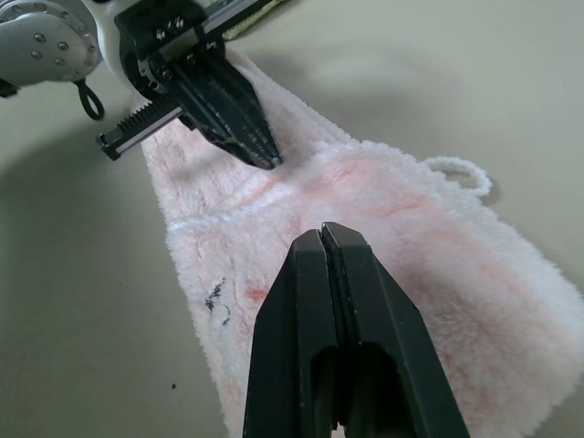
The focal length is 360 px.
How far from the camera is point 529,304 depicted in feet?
0.356

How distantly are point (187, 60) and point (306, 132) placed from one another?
71mm

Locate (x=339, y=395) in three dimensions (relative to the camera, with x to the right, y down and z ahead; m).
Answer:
(0.009, 0.031, 0.063)

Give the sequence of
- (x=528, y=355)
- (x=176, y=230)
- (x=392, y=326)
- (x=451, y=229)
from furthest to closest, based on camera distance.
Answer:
(x=176, y=230) > (x=451, y=229) > (x=528, y=355) > (x=392, y=326)

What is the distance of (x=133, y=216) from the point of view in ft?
0.712

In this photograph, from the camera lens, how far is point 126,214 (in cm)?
22.0

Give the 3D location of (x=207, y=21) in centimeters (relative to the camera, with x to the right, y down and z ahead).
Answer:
(-3.7, -9.1, 16.7)

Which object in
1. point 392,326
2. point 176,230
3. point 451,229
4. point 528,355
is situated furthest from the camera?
point 176,230

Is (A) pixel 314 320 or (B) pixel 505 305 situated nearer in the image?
(A) pixel 314 320

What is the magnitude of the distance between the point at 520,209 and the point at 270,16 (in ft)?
1.021

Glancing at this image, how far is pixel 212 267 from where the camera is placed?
158 mm

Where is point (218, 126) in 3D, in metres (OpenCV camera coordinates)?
(-0.028, -0.037, 0.147)

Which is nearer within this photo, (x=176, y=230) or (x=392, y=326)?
(x=392, y=326)

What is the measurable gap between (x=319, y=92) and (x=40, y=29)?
172 millimetres

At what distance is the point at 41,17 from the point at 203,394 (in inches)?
8.70

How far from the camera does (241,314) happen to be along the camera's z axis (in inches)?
5.38

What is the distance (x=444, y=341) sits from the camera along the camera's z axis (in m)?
0.104

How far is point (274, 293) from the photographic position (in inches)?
2.81

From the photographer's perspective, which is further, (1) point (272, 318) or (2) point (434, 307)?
(2) point (434, 307)

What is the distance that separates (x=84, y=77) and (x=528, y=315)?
282 mm

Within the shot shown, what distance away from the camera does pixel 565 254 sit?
0.131m

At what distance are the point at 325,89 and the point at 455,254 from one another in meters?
0.166

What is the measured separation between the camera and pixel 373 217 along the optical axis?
147mm
